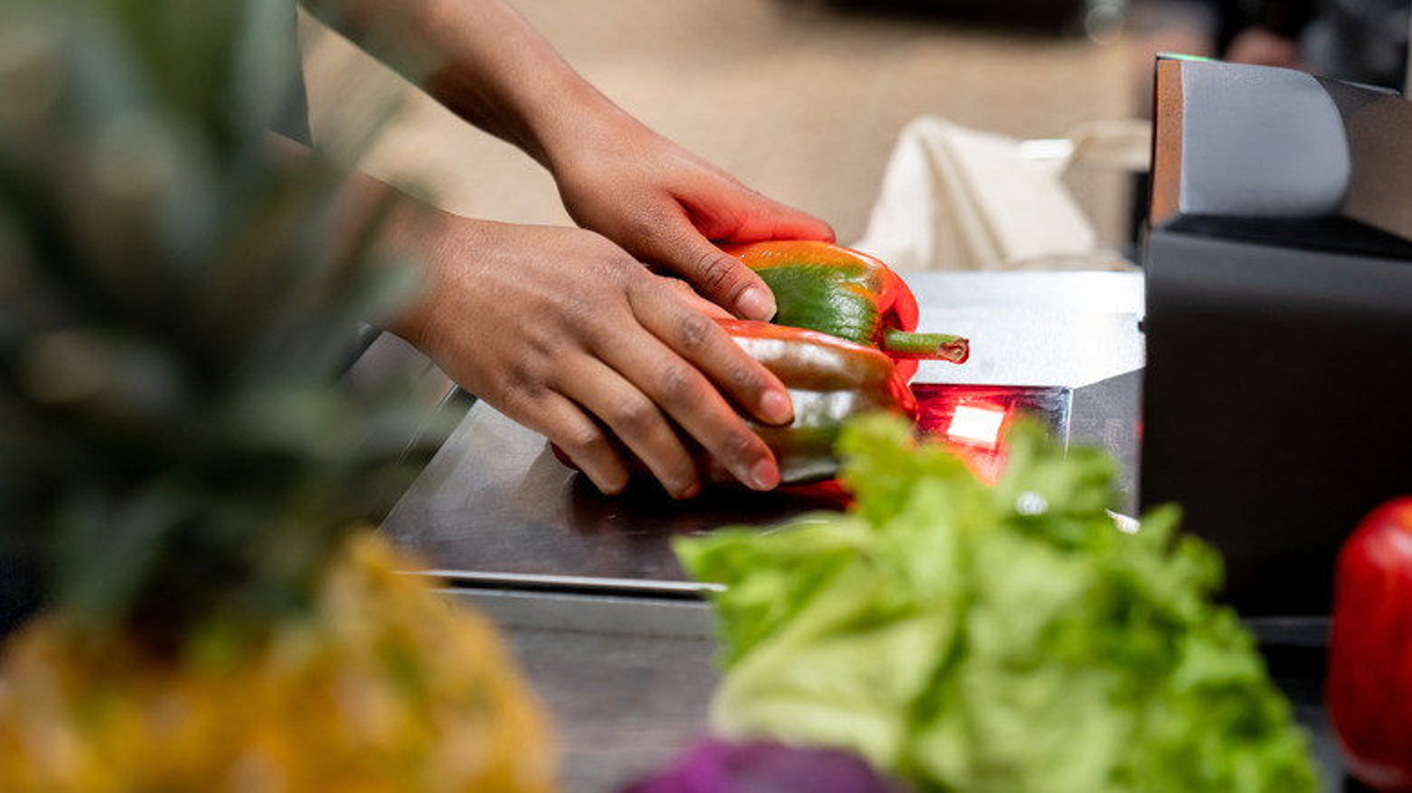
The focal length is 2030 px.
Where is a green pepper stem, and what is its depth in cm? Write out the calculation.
Location: (925, 346)
Opposite edges: (882, 341), (969, 350)
Size in the image = sqrt((969 - 882)^2 + (350 - 341)^2) = 87 px
Actual size ≈ 3.7 cm
Distance from the camera = focal length * actual size / size in the image = 2030 * 3.7 / 87 = 86.3 cm
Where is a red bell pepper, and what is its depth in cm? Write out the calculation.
Location: (848, 299)
Opposite edges: (726, 247), (965, 359)
Size in the image = sqrt((965 - 726)^2 + (359 - 247)^2) = 264 px
Actual size ≈ 11.1 cm
Distance from the camera = focal length * actual size / size in the image = 2030 * 11.1 / 264 = 85.4 cm
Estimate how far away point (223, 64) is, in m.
0.531
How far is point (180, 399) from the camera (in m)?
0.526
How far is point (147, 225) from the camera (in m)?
0.512
